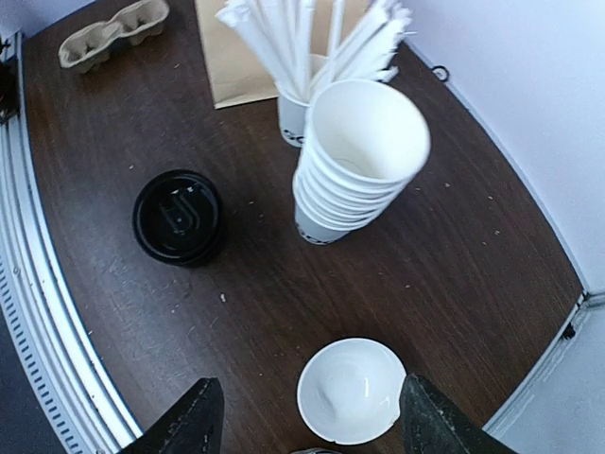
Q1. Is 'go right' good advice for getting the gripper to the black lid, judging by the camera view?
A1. no

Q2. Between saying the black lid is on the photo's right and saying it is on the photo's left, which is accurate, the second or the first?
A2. the second

